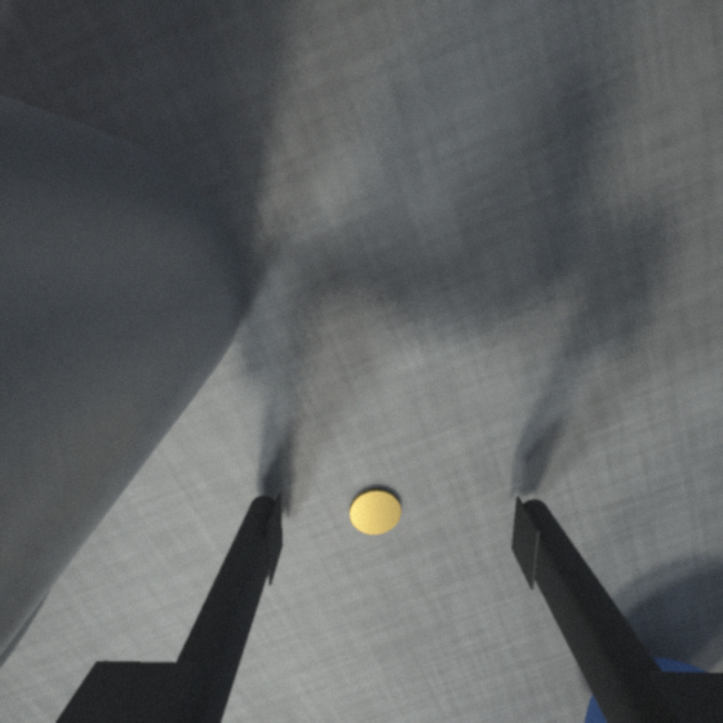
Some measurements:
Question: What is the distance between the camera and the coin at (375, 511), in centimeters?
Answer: about 15.6 cm

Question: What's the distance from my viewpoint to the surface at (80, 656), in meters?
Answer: about 0.170 m

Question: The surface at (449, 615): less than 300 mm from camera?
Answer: yep

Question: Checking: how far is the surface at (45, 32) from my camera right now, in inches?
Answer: about 4.3 in

